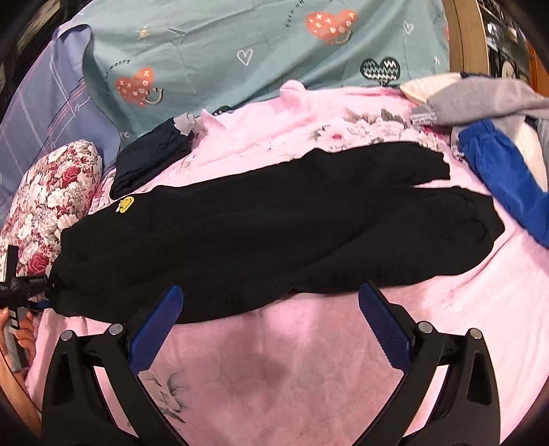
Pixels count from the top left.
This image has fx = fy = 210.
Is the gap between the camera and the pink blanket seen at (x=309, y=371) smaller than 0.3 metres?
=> Yes.
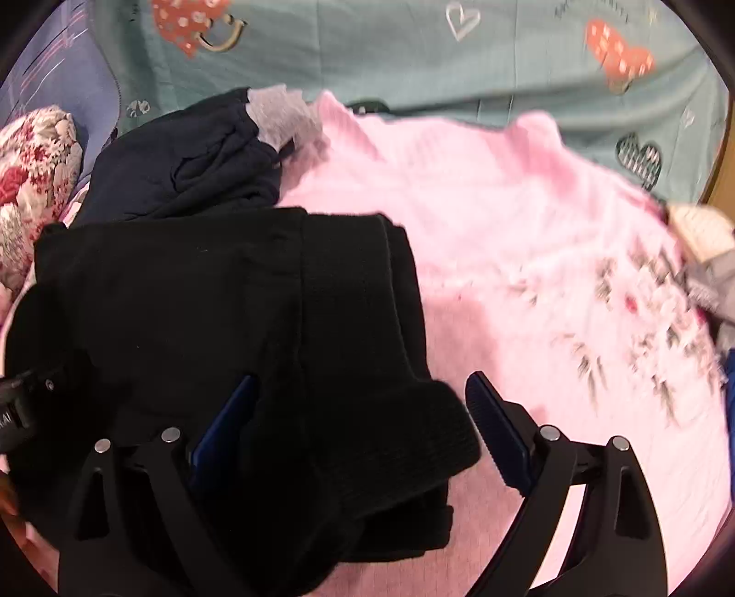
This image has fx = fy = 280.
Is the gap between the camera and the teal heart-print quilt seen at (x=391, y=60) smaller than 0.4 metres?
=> Yes.
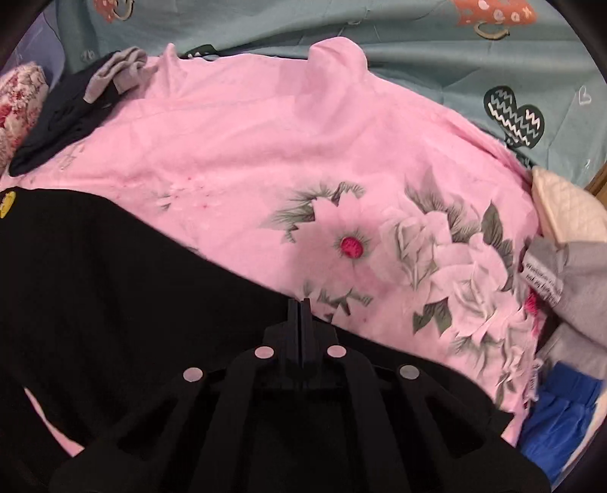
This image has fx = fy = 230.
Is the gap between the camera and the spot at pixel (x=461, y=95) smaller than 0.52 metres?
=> Yes.
